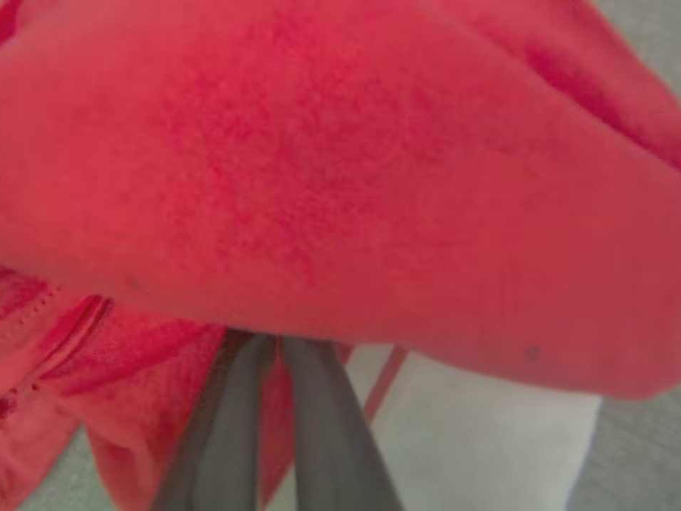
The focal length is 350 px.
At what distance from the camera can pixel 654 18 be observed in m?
0.15

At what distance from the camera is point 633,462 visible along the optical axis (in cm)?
11.5

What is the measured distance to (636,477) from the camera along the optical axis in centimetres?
11.5

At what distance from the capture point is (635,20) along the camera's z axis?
14.8cm

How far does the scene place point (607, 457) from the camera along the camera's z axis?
0.11m

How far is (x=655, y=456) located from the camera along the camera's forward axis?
0.12 metres

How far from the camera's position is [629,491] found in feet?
0.38
